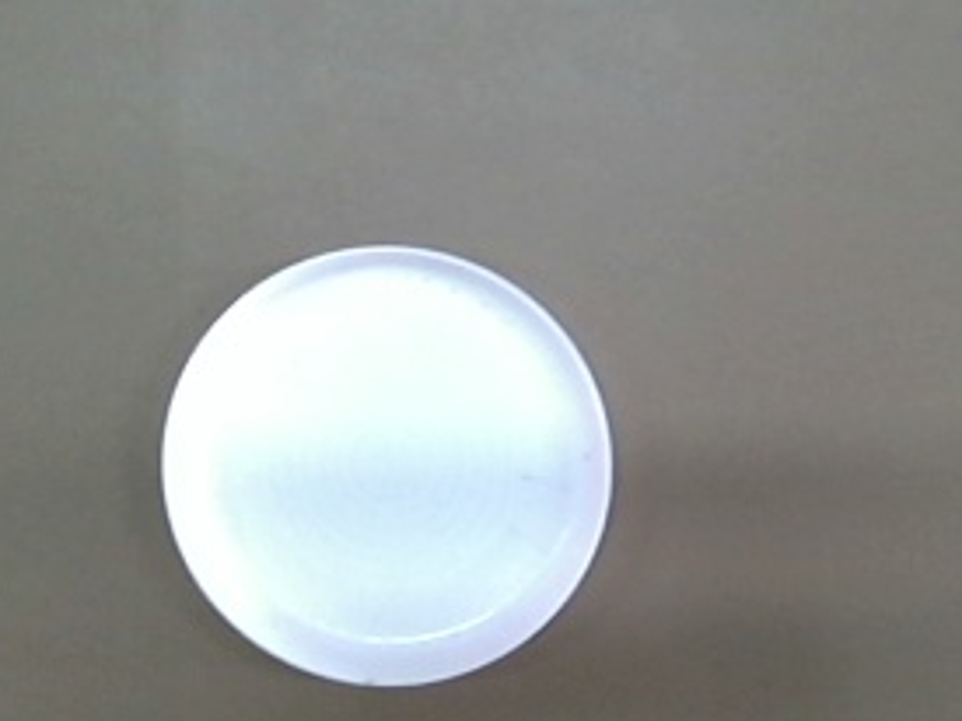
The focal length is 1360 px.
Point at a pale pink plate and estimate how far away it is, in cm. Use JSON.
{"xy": [386, 463], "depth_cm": 57.5}
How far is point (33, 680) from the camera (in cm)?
58.9
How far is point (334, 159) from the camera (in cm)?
56.1
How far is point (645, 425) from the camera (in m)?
0.580
